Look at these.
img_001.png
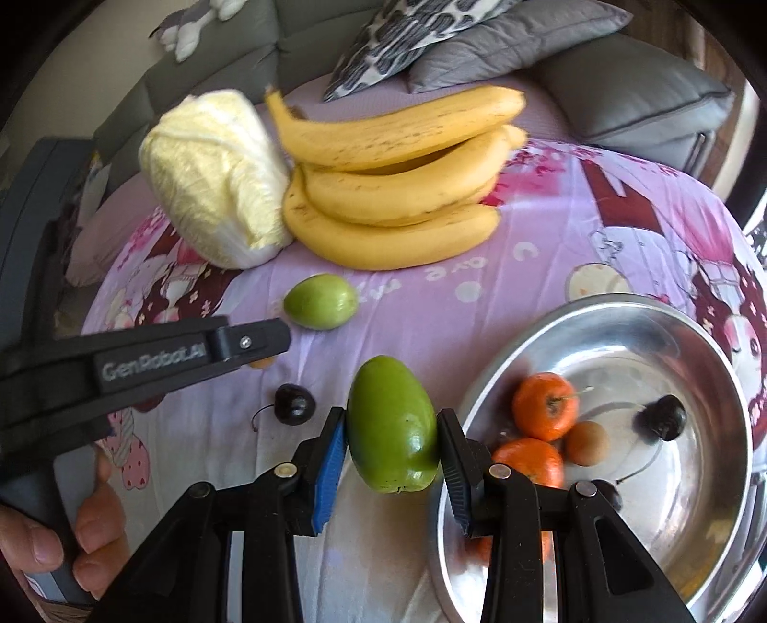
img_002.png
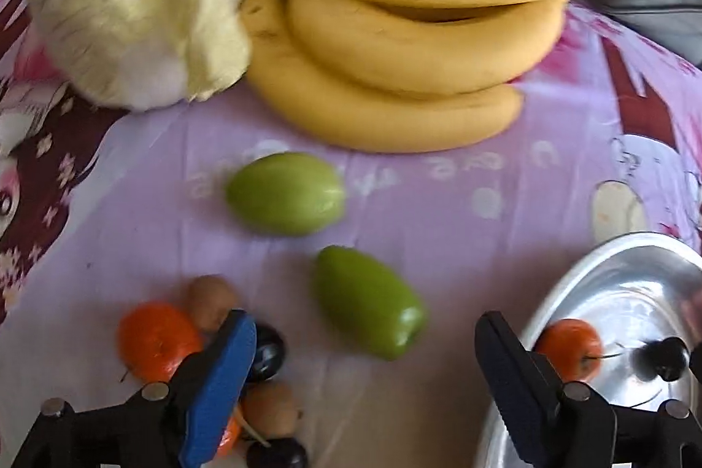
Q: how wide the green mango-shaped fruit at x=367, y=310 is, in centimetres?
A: 3.4 centimeters
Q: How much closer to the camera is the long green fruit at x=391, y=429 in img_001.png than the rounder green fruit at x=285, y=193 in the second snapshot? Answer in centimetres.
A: 5.8 centimeters
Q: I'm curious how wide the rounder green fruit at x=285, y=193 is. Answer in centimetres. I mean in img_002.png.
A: 3.7 centimeters
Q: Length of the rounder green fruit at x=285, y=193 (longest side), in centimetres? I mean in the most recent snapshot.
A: 5.4 centimeters
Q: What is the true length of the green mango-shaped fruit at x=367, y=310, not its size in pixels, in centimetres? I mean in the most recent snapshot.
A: 5.4 centimeters
